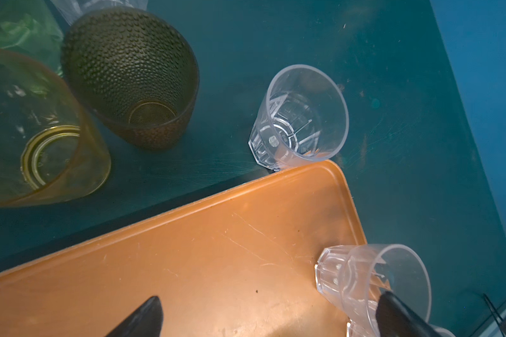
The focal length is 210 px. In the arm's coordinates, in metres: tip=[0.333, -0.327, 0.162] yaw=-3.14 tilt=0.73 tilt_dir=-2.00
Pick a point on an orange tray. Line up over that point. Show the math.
Orange tray: pixel (226, 254)
Going straight down, the gripper lands at: (218, 257)
Offset right in the image ~ 0.008 m
Offset up in the image ~ 0.002 m
Image right, in the arm's axes = (cos(yaw), sin(yaw)) = (cos(-3.14), sin(-3.14)) = (-1.000, -0.002)
Image up, in the arm's axes = (-sin(yaw), cos(yaw)) = (0.002, -1.000)
Move = offset right * image right + offset up * image up = 0.008 * (-1.000, -0.002) + 0.002 * (0.002, -1.000) = (-0.008, -0.002) m
New position = tip + move = (0.333, -0.327) + (-0.008, -0.002) = (0.325, -0.329) m
Distance to move = sqrt((-0.008)**2 + (-0.002)**2) = 0.008 m
Lined up before the move (within 0.02 m)? 0.008 < 0.02, so yes
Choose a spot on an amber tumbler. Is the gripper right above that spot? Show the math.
Amber tumbler: pixel (39, 157)
Going straight down, the gripper lands at: (218, 257)
Offset right in the image ~ -0.158 m
Offset up in the image ~ 0.087 m
Image right, in the arm's axes = (cos(yaw), sin(yaw)) = (cos(-3.14), sin(-3.14)) = (-1.000, -0.002)
Image up, in the arm's axes = (-sin(yaw), cos(yaw)) = (0.002, -1.000)
Move = offset right * image right + offset up * image up = -0.158 * (-1.000, -0.002) + 0.087 * (0.002, -1.000) = (0.158, -0.087) m
New position = tip + move = (0.333, -0.327) + (0.158, -0.087) = (0.491, -0.414) m
Distance to move = sqrt(0.158**2 + (-0.087)**2) = 0.180 m
Lined up (within 0.02 m)? 0.180 >= 0.02, so no
